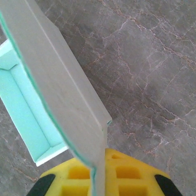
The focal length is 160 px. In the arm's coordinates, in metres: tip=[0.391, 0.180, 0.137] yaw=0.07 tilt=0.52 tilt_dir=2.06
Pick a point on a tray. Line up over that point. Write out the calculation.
Tray: pixel (17, 102)
Where the gripper would land: (125, 125)
Error right in the picture ≈ -0.150 m
Error up in the picture ≈ 0.029 m
Picture right, in the arm's axes = (cos(yaw), sin(yaw)) = (cos(0.07), sin(0.07)) = (0.998, 0.070)
Picture up, in the arm's axes = (-sin(yaw), cos(yaw)) = (-0.070, 0.998)
Move = error right × picture right + error up × picture up = -0.150 × (0.998, 0.070) + 0.029 × (-0.070, 0.998) = (-0.152, 0.018) m
Goal = tip + move = (0.391, 0.180) + (-0.152, 0.018) = (0.239, 0.198) m
Length of the move = √((-0.152)² + 0.018²) = 0.153 m
Already lined up (within 0.02 m)? 0.153 ≥ 0.02, so no
